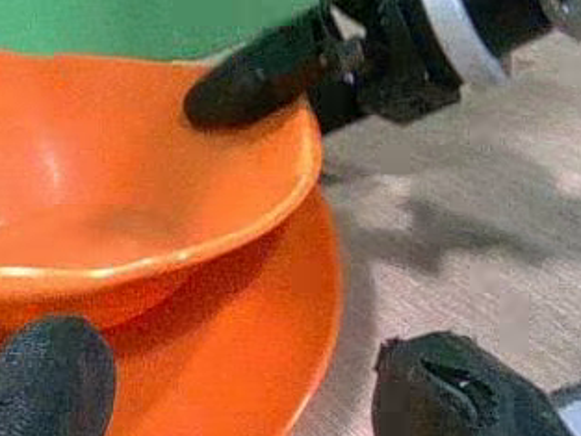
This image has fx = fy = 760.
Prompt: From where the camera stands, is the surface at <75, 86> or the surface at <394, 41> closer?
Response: surface at <394, 41>

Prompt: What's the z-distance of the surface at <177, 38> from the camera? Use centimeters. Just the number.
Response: 47.4

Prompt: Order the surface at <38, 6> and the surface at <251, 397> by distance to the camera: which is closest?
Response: surface at <251, 397>

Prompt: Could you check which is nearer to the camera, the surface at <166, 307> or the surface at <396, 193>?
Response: surface at <166, 307>

